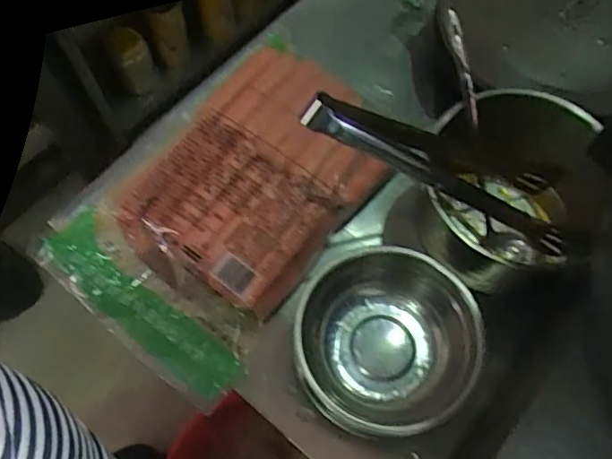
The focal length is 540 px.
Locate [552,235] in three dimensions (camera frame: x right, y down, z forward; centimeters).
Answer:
(24.1, 0.6, 53.2)

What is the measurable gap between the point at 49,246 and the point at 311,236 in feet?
0.851

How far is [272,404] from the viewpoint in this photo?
1.691ft

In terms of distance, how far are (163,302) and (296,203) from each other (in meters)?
0.164

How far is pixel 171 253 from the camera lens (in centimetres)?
54.6

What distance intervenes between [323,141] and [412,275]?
0.168m

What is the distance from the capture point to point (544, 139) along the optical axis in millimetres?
572

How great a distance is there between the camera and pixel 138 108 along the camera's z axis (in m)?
1.339

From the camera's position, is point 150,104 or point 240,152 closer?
point 240,152

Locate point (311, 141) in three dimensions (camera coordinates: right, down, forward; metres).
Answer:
(0.006, -0.093, 0.575)

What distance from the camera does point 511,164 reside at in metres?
0.578

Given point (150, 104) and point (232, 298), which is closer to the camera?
point (232, 298)

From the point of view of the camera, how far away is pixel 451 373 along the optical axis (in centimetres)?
46.1

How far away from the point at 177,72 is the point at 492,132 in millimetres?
1060

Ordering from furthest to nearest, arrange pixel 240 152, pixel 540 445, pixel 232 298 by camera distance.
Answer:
pixel 240 152 > pixel 232 298 > pixel 540 445

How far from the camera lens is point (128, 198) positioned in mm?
559

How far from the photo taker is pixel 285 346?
529 mm

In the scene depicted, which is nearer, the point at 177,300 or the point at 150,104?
the point at 177,300

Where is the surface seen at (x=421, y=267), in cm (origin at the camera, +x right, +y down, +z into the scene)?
(10.7, 3.5, 50.5)

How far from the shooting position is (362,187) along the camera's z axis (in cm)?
57.7

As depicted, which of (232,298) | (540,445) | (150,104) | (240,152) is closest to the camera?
(540,445)

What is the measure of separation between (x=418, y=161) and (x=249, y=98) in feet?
0.735

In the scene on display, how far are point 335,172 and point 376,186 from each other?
0.048 metres
